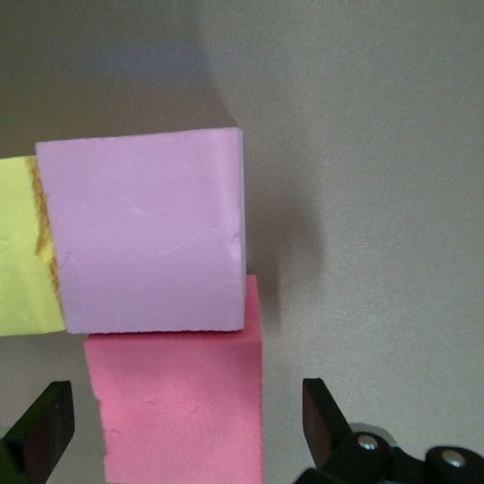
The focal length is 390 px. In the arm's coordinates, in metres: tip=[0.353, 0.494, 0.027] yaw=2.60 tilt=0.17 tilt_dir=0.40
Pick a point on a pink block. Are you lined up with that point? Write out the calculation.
Pink block: pixel (178, 393)
Where the gripper would land: (188, 385)
Gap right in the picture ≈ 0.002 m
Gap up in the picture ≈ 0.016 m, after correcting for the viewing angle (in raw pixels, the point is below the landing spot)
Picture right, in the arm's axes = (cos(yaw), sin(yaw)) = (cos(2.60), sin(2.60)) = (-0.857, 0.516)
Picture up, in the arm's axes = (-sin(yaw), cos(yaw)) = (-0.516, -0.857)
Move = gap right × picture right + gap up × picture up = 0.002 × (-0.857, 0.516) + 0.016 × (-0.516, -0.857) = (-0.010, -0.013) m
New position = tip + move = (0.353, 0.494) + (-0.010, -0.013) = (0.343, 0.481) m
Distance to move = √((-0.010)² + (-0.013)²) = 0.016 m
Lined up (within 0.02 m)? 0.016 < 0.02, so yes
